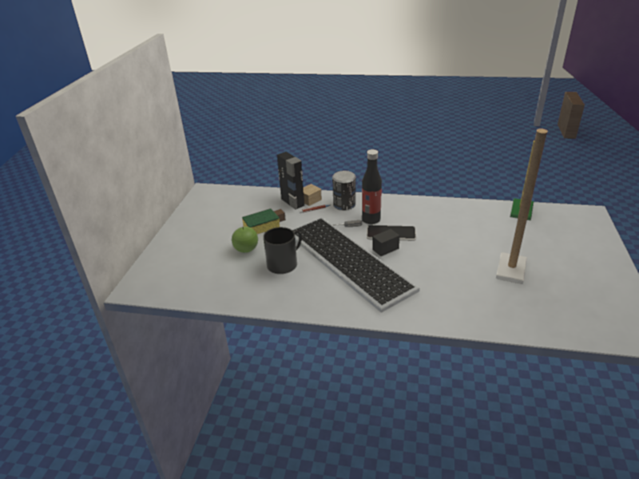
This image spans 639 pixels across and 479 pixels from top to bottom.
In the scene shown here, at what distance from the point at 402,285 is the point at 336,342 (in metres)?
1.21

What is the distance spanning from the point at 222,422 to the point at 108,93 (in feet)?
4.59

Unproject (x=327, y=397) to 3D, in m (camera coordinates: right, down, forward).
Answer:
(0.036, 0.678, 2.207)

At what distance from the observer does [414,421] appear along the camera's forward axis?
6.868 ft

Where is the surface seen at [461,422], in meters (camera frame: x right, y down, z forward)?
(0.574, 0.742, 2.078)

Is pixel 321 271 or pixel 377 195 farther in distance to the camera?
pixel 377 195

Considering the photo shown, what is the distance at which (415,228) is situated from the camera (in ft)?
5.08

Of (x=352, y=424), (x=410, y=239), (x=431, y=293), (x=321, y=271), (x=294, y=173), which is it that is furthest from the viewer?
(x=352, y=424)

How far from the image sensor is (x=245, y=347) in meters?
2.46

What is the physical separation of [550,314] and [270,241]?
74.2 cm

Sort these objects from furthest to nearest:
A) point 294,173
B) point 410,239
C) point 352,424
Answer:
point 352,424, point 294,173, point 410,239

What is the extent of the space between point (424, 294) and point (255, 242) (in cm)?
49.5

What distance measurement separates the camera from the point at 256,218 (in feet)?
5.17

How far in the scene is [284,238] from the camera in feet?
4.72

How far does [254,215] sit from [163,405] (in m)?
0.74

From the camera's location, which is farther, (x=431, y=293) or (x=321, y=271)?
(x=321, y=271)

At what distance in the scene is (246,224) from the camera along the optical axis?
5.124ft

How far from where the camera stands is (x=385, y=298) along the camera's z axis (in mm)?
1283

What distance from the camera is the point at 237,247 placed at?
1.46m

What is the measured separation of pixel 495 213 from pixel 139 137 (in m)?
1.10

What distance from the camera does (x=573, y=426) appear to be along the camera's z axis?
204.3 cm

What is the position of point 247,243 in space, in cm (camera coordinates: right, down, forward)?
(-20.4, 1.0, 145.1)

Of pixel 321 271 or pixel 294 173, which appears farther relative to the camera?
pixel 294 173
